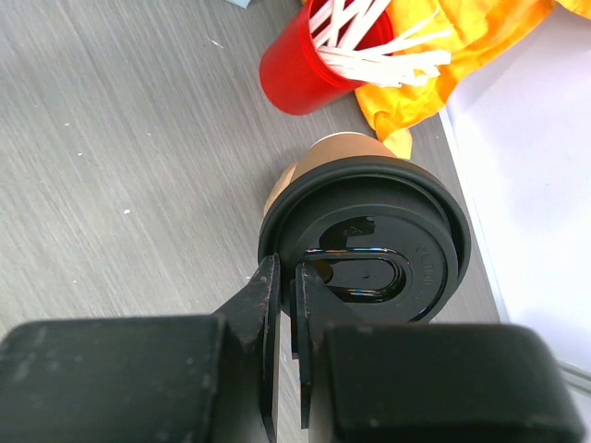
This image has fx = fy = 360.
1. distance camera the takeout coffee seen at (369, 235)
From the viewpoint of this photo, the takeout coffee seen at (369, 235) is 13.7 cm away.
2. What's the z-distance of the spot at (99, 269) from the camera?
The camera depth at the spot at (99, 269) is 41.9 cm.
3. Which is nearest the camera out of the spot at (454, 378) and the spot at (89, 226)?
Of the spot at (89, 226) and the spot at (454, 378), the one nearer the lens is the spot at (454, 378).
